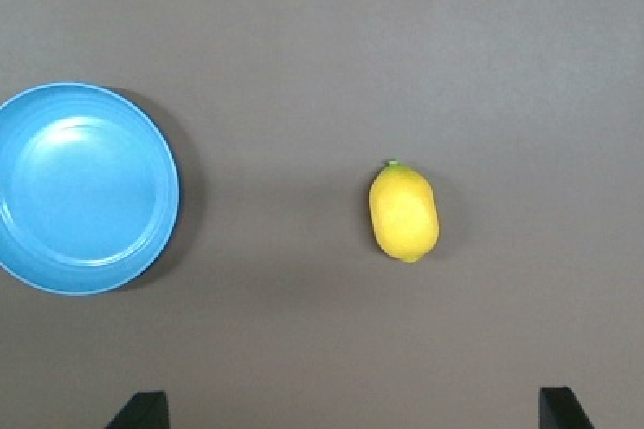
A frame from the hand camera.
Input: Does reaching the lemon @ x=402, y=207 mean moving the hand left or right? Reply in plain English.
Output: In the photo, the lemon @ x=402, y=207 is found to the right of the gripper.
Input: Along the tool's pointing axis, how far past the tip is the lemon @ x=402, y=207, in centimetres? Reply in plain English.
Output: Along where the gripper points, the separation between its tips and the lemon @ x=402, y=207 is 37.6 cm.
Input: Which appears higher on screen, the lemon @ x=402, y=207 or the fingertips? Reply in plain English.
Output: The lemon @ x=402, y=207 is higher in the picture.
